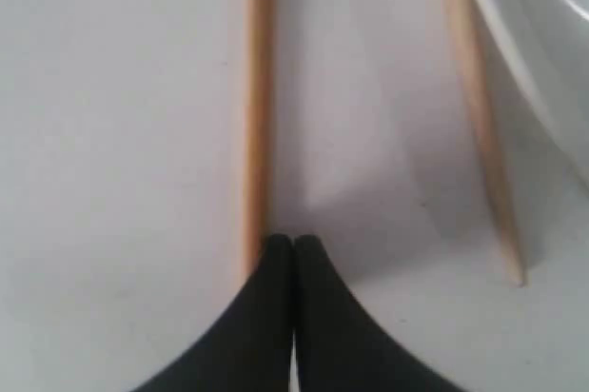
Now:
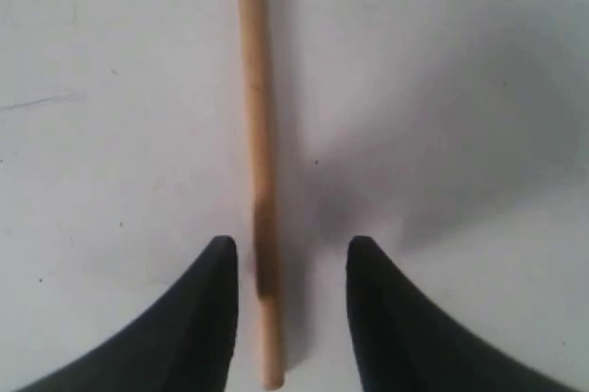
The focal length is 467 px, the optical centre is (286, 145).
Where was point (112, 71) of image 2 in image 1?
out of view
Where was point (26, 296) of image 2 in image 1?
out of view
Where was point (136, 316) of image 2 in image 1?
on the gripper
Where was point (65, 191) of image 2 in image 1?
out of view
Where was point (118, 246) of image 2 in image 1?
out of view
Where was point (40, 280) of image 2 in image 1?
out of view
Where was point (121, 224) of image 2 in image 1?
out of view
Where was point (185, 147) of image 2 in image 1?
out of view
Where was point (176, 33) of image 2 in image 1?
out of view
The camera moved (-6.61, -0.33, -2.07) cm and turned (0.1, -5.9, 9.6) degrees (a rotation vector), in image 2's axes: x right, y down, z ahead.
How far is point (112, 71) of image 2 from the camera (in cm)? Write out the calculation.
Match in image 1: out of view, so can't triangulate
Depth ≈ 12.8 cm
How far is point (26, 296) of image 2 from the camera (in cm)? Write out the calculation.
Match in image 1: out of view, so can't triangulate
Depth ≈ 12.7 cm
